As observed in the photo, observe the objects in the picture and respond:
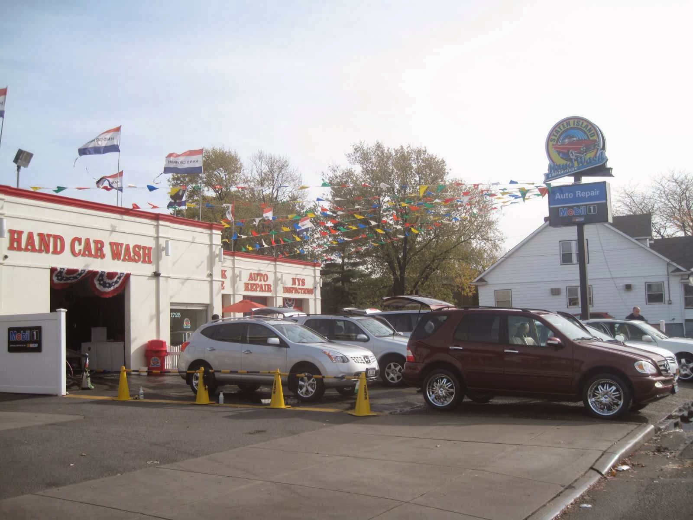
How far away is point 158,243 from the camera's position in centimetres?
2316

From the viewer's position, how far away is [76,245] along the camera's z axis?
20.1 metres

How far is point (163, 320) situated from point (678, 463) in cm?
1825

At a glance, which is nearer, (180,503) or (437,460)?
(180,503)

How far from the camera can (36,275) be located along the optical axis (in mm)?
18875

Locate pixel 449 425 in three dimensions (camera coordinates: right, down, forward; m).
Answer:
(1.62, 2.59, 10.68)

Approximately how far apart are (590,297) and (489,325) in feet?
86.7

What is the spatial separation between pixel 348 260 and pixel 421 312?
98.3 ft

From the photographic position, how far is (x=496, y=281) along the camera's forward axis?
39.4 meters

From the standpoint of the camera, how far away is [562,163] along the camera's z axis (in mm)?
23312

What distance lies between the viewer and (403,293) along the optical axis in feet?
137

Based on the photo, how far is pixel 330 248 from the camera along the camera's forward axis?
4416 centimetres

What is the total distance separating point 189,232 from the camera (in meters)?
24.7

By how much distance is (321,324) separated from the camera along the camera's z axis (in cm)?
1725

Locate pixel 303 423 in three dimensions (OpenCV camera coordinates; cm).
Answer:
(-69, 265, 1109)

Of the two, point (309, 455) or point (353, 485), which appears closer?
point (353, 485)

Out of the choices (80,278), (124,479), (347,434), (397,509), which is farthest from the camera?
(80,278)

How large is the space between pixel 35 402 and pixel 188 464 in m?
8.04

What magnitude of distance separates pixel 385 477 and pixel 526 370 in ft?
15.9

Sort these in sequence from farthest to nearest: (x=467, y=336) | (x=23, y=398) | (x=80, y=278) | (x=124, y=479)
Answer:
(x=80, y=278) > (x=23, y=398) > (x=467, y=336) > (x=124, y=479)

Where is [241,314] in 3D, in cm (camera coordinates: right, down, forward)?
(-461, 239, 2994)

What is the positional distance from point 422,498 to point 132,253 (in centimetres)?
1757

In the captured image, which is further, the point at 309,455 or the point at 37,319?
the point at 37,319
